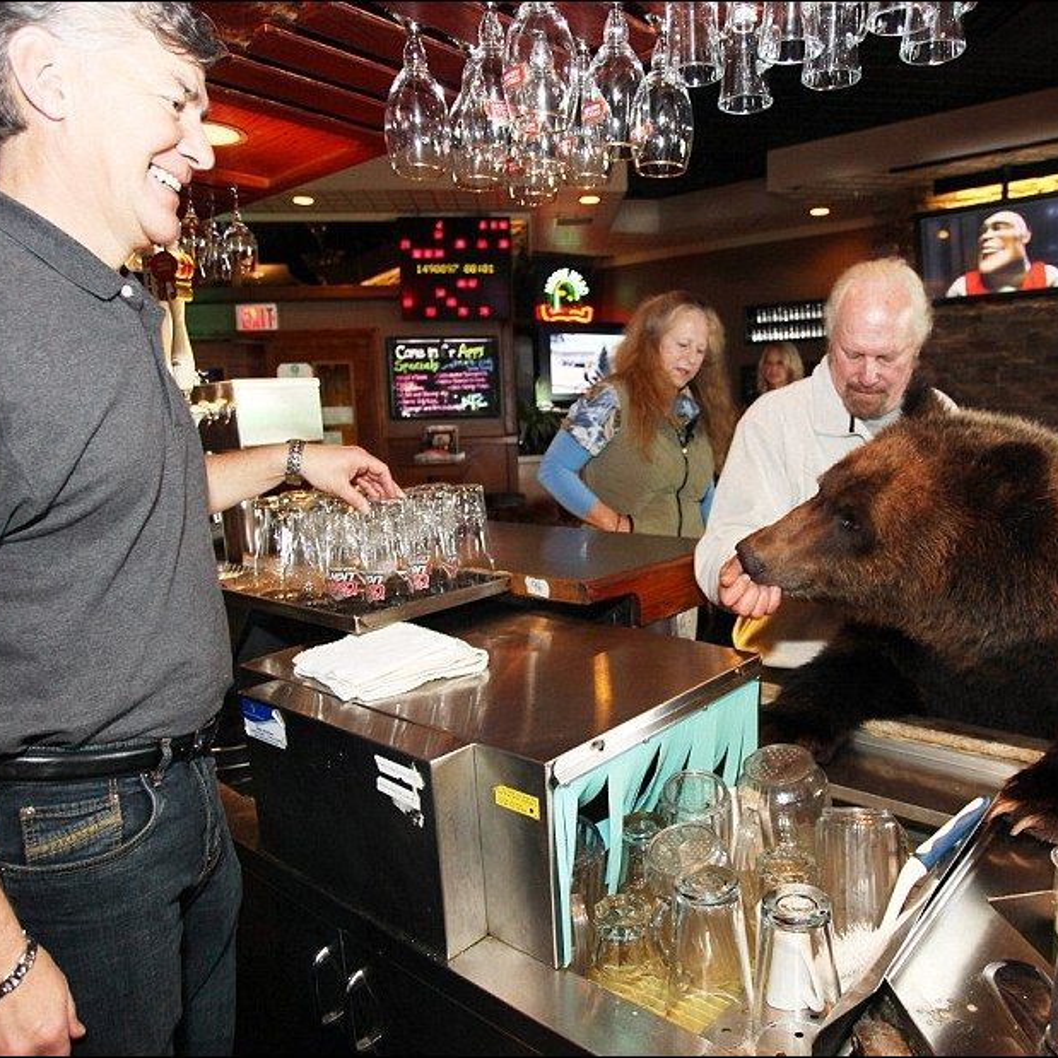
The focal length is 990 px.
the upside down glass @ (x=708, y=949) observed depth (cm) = 88
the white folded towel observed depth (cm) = 109
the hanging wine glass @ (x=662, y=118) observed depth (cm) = 138
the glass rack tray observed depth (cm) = 130
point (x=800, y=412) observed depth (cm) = 169
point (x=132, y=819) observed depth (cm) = 90
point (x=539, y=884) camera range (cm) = 90
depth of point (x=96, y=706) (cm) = 86
